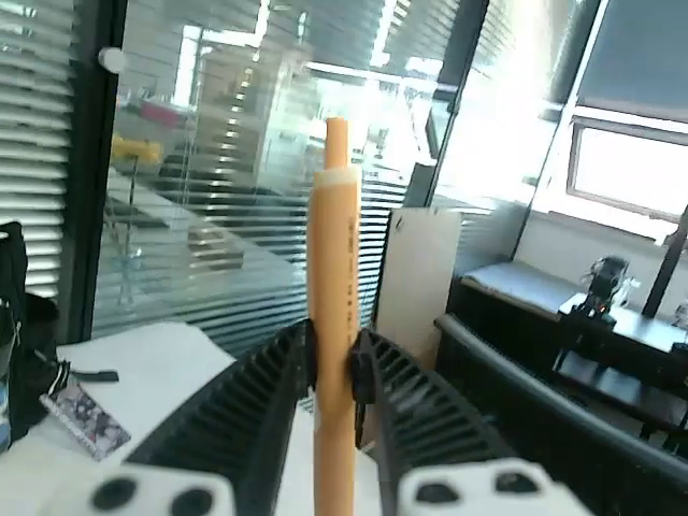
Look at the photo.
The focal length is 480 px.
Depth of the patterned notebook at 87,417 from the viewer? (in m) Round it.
0.59 meters.
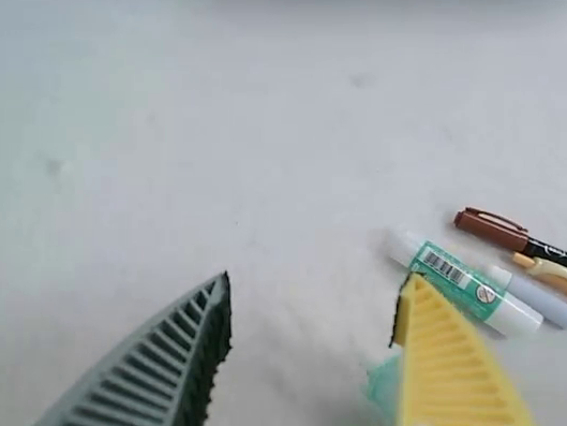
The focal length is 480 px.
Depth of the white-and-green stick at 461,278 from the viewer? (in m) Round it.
0.27 meters.
